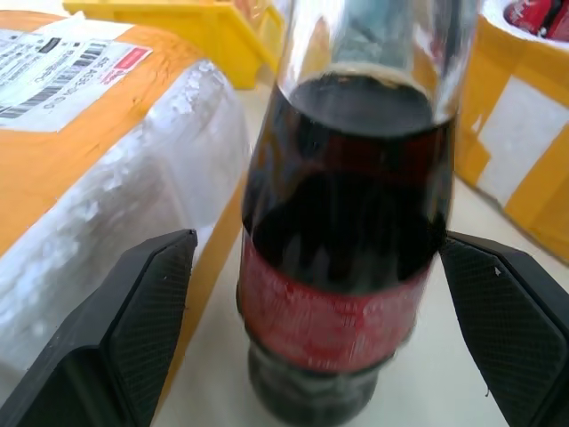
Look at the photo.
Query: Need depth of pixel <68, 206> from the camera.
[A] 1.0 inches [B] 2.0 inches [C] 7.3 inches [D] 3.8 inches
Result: [D]
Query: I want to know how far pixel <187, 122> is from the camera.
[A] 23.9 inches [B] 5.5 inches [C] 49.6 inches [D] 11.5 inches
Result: [B]
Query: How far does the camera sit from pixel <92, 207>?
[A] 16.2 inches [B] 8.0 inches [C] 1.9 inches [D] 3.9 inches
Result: [D]
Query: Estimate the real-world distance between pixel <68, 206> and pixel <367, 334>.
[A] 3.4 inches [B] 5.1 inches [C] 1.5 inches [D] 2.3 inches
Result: [A]
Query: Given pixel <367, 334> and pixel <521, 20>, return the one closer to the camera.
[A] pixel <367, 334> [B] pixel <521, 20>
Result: [A]
